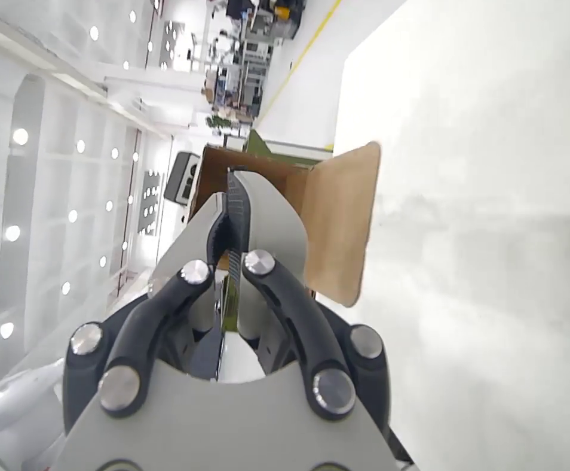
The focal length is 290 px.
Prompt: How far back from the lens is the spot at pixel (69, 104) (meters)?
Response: 4.218 m

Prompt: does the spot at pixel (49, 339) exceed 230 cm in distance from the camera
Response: Yes

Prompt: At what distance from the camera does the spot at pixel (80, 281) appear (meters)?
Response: 5.415 m

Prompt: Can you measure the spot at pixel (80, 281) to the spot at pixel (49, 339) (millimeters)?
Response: 1164 mm

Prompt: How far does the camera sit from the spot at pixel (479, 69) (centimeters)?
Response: 28.8 cm

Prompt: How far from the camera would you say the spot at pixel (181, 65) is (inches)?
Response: 216.1 in

